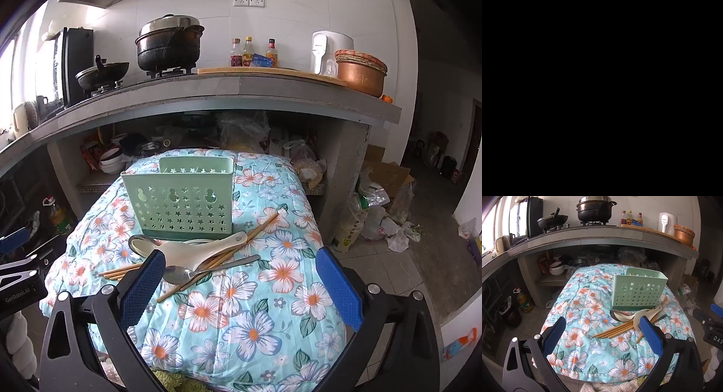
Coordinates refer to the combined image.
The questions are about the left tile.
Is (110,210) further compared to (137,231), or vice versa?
(110,210)

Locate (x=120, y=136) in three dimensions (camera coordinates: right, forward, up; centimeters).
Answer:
(-79.9, 101.5, 42.1)

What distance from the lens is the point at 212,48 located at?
30.64 inches

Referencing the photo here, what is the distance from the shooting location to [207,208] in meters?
0.29

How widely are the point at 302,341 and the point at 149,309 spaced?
22.3cm

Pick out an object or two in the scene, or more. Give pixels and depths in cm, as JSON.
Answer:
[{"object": "steel spoon", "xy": [192, 273], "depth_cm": 27.1}, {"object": "holder", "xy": [180, 198], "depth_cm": 28.5}, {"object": "chopsticks", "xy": [262, 227], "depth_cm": 35.2}]

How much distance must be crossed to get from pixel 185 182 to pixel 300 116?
0.89 meters

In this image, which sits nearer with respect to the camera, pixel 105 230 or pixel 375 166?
pixel 105 230

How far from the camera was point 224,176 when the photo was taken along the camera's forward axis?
262 mm

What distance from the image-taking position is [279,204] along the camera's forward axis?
15.92 inches

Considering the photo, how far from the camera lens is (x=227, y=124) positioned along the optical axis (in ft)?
2.22

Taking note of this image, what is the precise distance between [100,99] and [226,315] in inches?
28.74

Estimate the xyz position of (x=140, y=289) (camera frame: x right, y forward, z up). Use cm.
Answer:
(-4.9, 7.5, -4.5)

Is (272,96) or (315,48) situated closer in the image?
(272,96)

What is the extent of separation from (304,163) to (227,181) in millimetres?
561

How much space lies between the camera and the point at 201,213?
0.30 m

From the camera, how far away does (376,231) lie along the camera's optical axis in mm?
852

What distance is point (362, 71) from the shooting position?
40.6 cm
